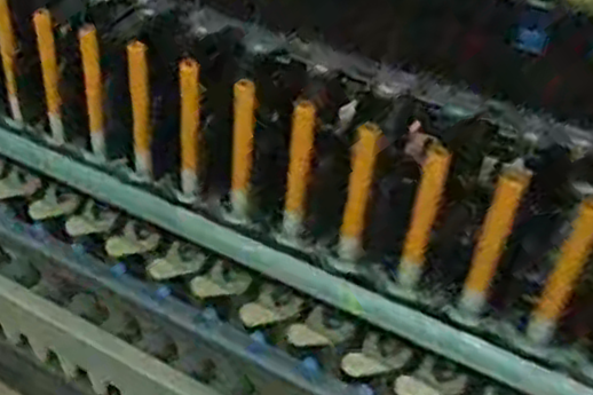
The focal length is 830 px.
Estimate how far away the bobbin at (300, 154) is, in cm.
87.3
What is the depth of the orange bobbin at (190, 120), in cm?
94.7
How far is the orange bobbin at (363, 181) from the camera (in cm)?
85.2
